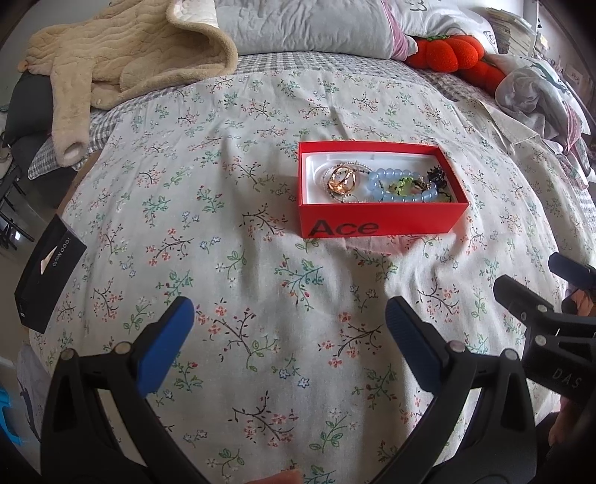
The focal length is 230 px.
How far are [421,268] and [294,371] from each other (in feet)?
0.53

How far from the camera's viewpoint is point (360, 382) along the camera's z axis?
0.16 m

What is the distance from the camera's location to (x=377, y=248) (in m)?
0.23

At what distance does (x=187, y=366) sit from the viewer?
0.17 m

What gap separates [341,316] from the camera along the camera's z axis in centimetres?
20.1

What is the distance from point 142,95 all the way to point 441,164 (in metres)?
0.74

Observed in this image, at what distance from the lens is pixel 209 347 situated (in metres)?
0.18

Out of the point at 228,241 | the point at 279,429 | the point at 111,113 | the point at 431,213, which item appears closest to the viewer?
the point at 279,429

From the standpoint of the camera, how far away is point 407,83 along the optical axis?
40.3 cm

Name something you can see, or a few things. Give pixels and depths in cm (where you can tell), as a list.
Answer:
- blue bead bracelet (402, 186)
- black box (48, 272)
- red box (373, 223): 21.8 cm
- beige fleece garment (112, 56)

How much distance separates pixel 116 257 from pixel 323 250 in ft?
0.84

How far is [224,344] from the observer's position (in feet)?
0.60

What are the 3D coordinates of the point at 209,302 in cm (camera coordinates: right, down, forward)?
(-7.7, 6.7, 20.9)

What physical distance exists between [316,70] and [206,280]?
1.620ft

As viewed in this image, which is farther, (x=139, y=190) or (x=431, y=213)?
(x=139, y=190)

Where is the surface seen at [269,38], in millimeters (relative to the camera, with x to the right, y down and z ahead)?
(-56, -605, 511)

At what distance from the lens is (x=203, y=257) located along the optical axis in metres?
0.23

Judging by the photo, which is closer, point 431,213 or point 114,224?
point 431,213
